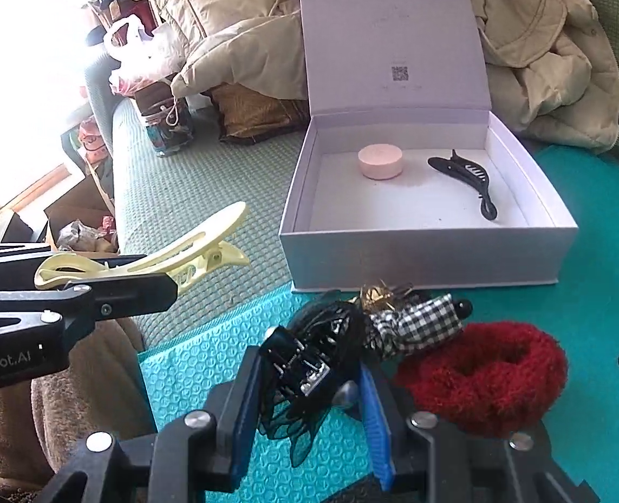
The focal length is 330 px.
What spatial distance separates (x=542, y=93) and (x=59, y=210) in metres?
1.103

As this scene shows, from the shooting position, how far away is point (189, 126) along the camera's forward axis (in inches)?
20.31

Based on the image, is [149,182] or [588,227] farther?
[149,182]

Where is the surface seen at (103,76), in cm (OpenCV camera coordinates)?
(-71.8, -62.6, 88.6)

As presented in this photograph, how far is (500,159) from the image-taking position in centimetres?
32.7

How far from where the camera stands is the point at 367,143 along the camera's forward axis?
1.309ft

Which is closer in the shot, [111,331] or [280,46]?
[111,331]

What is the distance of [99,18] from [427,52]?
1107mm

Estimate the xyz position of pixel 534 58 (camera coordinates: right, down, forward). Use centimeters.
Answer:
(32.0, -28.0, 33.3)

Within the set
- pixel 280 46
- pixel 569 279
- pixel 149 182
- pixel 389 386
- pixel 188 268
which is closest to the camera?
pixel 389 386

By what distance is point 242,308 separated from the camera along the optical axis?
0.873 feet

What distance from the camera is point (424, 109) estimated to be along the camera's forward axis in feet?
1.173

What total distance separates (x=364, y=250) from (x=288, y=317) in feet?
0.255

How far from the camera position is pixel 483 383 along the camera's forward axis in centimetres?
15.4

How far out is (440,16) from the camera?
0.323 metres

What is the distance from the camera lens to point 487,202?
28.2 centimetres

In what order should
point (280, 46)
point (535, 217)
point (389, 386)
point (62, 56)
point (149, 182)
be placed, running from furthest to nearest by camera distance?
point (62, 56) > point (149, 182) > point (280, 46) > point (535, 217) > point (389, 386)

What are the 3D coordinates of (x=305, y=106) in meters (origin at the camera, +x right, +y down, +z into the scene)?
(-0.006, -0.221, 0.472)

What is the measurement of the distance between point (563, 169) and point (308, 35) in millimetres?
370

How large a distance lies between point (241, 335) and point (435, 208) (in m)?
0.215

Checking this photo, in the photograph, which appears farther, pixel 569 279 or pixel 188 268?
pixel 569 279

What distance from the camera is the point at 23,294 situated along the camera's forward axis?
8.9 centimetres

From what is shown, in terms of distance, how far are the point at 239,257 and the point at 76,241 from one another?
77.6 cm
